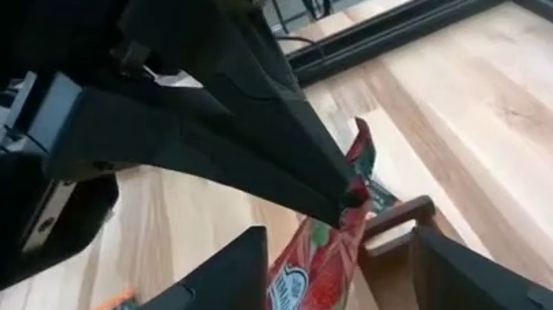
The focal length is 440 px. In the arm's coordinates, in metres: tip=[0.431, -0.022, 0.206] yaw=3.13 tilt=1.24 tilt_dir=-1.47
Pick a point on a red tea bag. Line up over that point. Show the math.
Red tea bag: at (305, 286)
Going straight down, the gripper lands at: (346, 260)
Error right in the image ≈ -0.014 m
Error up in the image ≈ 0.002 m
Image right, in the arm's axes = (cos(yaw), sin(yaw)) = (cos(3.13), sin(3.13)) = (-1.000, 0.012)
Image up, in the arm's axes = (-sin(yaw), cos(yaw)) = (-0.012, -1.000)
Move = error right × image right + error up × image up = -0.014 × (-1.000, 0.012) + 0.002 × (-0.012, -1.000) = (0.014, -0.002) m
Target = tip + move = (0.431, -0.022) + (0.014, -0.002) = (0.445, -0.024) m
Length of the move = √(0.014² + (-0.002)²) = 0.014 m
Lined up to begin with (within 0.02 m)? 0.014 < 0.02, so yes
